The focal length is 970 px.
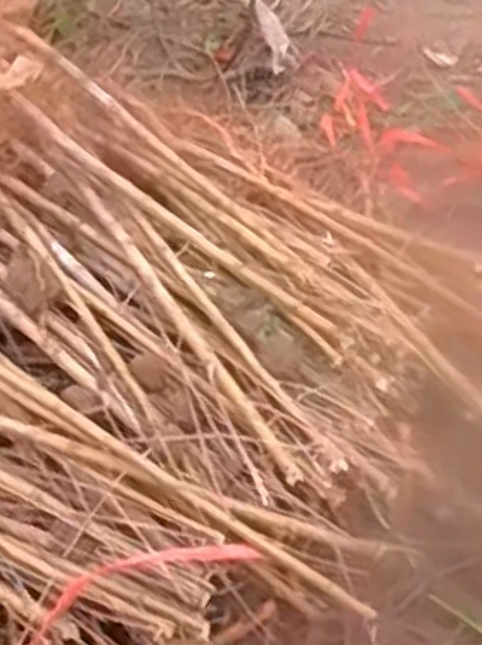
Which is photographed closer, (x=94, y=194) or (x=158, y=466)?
(x=158, y=466)

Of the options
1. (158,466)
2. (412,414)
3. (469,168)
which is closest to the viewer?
(158,466)

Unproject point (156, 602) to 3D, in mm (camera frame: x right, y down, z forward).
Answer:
(-67, 223, 808)

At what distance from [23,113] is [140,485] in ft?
1.353

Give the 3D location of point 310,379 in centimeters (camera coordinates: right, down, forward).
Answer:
(6.3, 5.1, 88.8)

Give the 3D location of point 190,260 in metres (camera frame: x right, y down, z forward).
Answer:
(-0.051, -0.064, 0.990)

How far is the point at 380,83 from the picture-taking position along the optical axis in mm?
1424

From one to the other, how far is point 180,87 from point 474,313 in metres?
0.626

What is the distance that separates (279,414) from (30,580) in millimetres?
244

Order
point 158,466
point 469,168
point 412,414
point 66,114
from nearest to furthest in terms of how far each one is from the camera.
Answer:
point 158,466 → point 412,414 → point 66,114 → point 469,168

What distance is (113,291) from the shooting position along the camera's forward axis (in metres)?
0.973

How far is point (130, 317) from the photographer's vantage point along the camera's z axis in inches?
36.28

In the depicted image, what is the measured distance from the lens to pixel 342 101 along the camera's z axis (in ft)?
4.560

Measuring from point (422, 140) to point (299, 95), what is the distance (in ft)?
0.650

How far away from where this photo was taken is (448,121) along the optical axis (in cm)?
136.1

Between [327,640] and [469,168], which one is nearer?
[327,640]

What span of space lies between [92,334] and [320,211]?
31.0 centimetres

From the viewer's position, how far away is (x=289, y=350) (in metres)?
0.896

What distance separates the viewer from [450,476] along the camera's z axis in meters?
0.862

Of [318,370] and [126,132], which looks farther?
[126,132]

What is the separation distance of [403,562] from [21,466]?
1.126 feet

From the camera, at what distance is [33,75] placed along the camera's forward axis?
3.352ft

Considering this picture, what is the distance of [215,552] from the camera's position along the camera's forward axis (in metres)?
0.802
